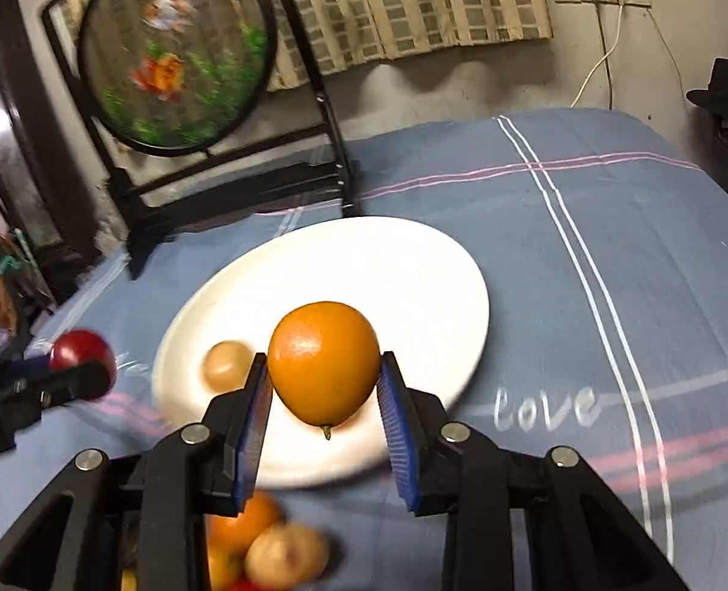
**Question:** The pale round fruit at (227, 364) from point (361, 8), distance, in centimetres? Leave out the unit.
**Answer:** 95.0

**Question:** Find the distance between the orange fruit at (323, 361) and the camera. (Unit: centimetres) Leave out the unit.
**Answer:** 10.3

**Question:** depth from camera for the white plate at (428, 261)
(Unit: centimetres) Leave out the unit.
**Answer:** 29.4

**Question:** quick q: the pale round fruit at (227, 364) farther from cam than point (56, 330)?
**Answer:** No

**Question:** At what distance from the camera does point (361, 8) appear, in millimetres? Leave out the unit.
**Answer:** 758

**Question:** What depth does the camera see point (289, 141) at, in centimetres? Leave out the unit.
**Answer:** 41.5

